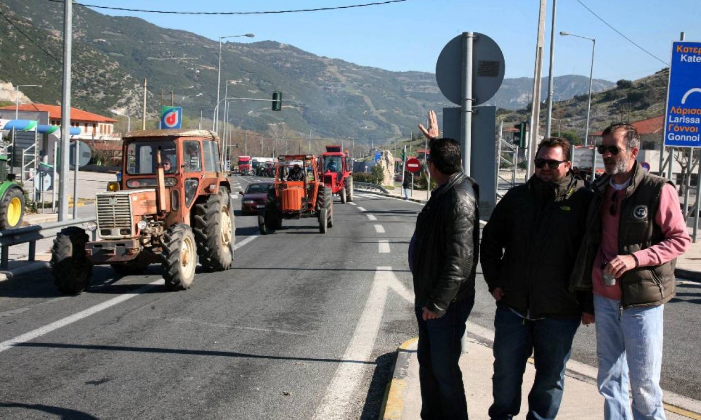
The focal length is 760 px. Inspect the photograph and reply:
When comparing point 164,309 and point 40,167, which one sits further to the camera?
point 40,167

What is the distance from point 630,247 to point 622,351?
62 cm

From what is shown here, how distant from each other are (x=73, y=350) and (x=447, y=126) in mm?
4169

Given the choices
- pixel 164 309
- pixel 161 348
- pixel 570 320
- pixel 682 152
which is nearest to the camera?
pixel 570 320

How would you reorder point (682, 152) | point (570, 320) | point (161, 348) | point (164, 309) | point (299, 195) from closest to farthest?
point (570, 320) < point (161, 348) < point (164, 309) < point (299, 195) < point (682, 152)

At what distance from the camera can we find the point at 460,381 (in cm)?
459

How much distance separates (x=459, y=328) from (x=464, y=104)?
268 cm

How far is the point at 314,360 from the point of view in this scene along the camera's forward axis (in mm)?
7059

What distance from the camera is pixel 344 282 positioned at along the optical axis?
12109 millimetres

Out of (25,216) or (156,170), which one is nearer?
(156,170)

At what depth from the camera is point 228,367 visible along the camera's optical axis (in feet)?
22.3

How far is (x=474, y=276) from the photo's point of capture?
4684mm

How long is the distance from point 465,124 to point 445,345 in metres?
2.65

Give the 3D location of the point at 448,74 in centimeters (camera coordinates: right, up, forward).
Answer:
(87, 121, 679)

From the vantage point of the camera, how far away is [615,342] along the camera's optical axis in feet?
14.0

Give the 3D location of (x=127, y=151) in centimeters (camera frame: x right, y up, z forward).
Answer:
(-368, 96, 1253)

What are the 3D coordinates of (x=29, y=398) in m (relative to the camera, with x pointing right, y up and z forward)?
(-2.46, -1.44, 5.82)

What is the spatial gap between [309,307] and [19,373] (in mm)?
3988

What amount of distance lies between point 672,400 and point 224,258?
8.52 m

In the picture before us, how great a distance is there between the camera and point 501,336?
448 cm

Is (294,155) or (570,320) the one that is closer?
(570,320)

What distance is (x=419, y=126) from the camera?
533 centimetres

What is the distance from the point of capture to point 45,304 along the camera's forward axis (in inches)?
395
